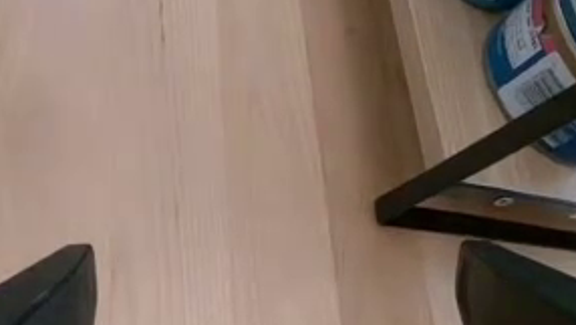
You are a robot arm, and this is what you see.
Please determine how far apart the surface at (238, 233) and the surface at (343, 79) are. Round it.
=> 11 centimetres
Which is nearer to the camera, would you say: the surface at (154, 303) or the surface at (309, 9)?
=> the surface at (154, 303)
At what distance from the camera does the surface at (238, 233) appear? Round it.
=> 25 centimetres
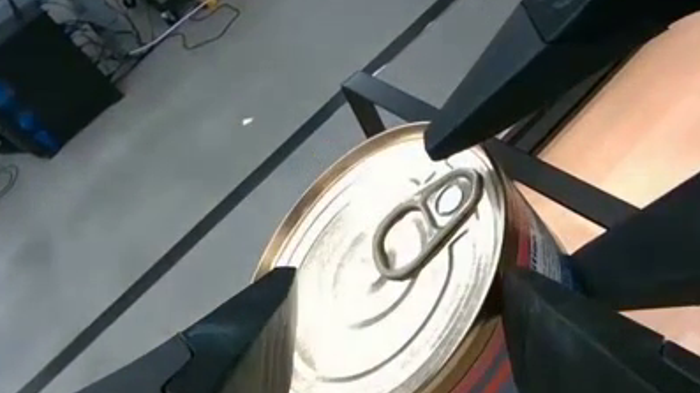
Please determine how far apart the surface at (494, 367) and the surface at (265, 133) are. Round it.
=> 197 centimetres
Which is nearer to the camera, would you say: the surface at (439, 185) or the surface at (150, 341)?
=> the surface at (439, 185)
At what distance from the camera does the surface at (554, 312) appear? Round it.
=> 8 centimetres
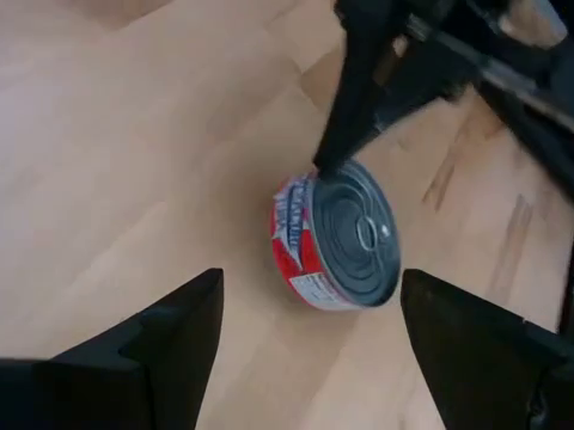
Please determine how far apart the surface at (165, 93) and the surface at (86, 91) are. Round it.
=> 4 centimetres
Which is nearer to the camera, would you say: the surface at (526, 232) or the surface at (86, 91)?
=> the surface at (86, 91)
At what distance from the camera does the surface at (390, 335) appear? Round it.
=> 27 centimetres
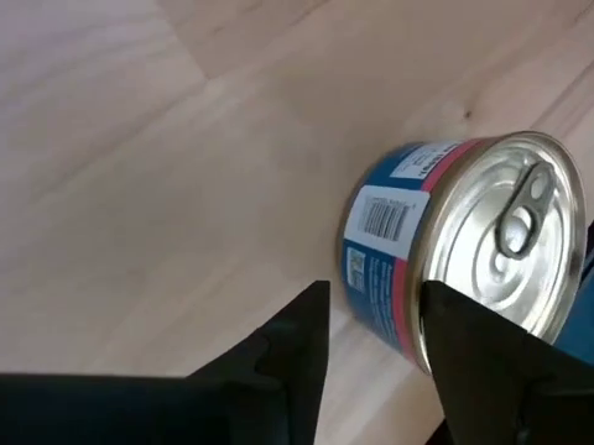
Please determine how far apart the surface at (172, 94) and the surface at (14, 26) are. Round it.
=> 3 centimetres
Which is nearer to the camera, would you say: the surface at (317, 144) or the surface at (282, 324)?
=> the surface at (282, 324)
At what distance from the camera does the surface at (14, 26) appear? Round it.
=> 8 centimetres
